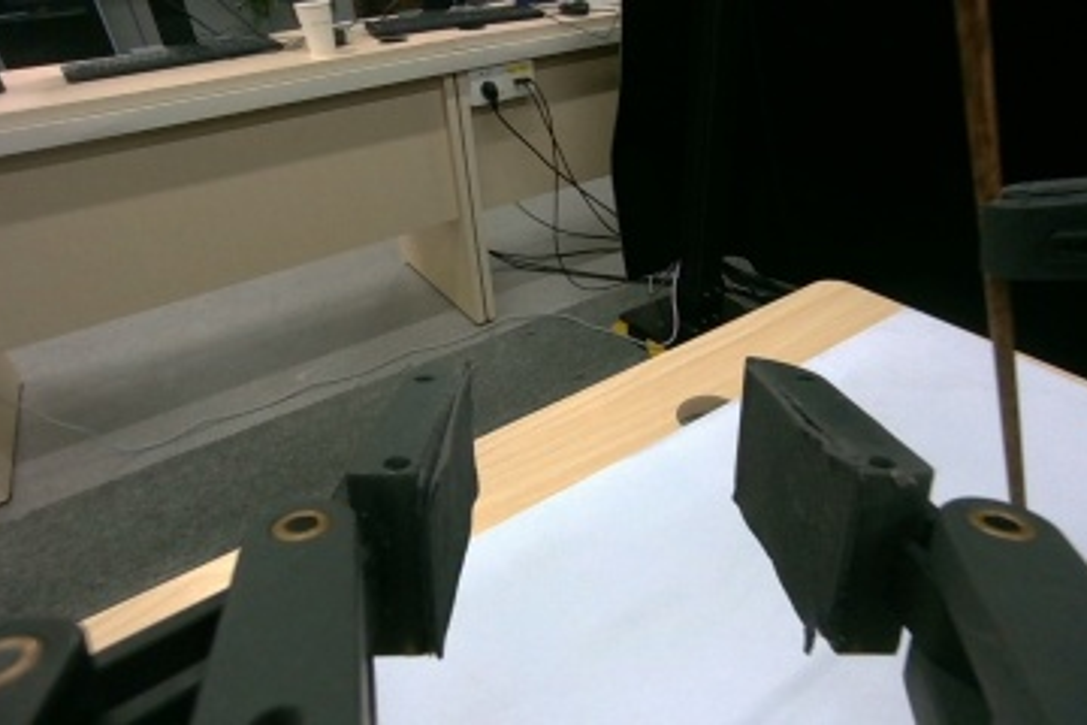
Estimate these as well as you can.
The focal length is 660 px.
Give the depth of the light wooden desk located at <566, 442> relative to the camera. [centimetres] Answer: 47.4 cm.
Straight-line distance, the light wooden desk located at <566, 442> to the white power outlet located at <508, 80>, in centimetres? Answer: 132.3 cm.
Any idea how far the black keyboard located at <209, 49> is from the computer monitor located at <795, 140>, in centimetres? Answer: 133.4 cm.
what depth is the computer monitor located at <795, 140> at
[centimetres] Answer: 137.0 cm.
